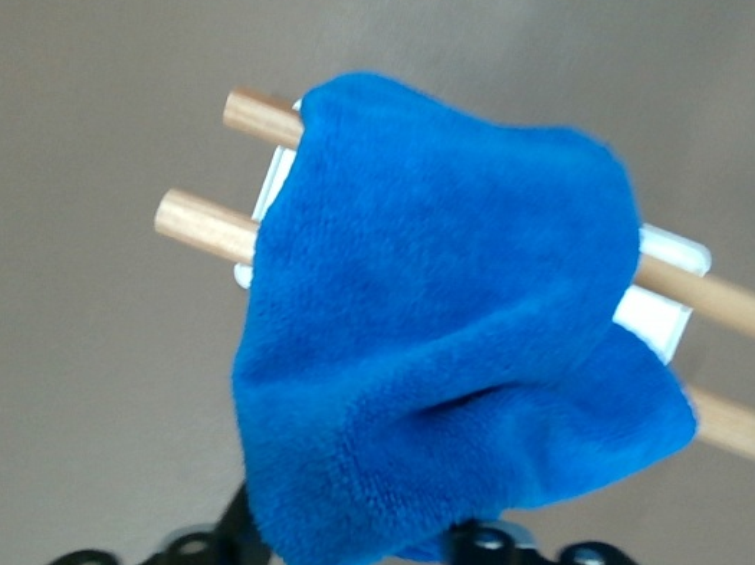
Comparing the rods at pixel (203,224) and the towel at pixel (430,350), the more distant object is the rods.
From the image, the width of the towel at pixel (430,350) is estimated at 0.111 m.
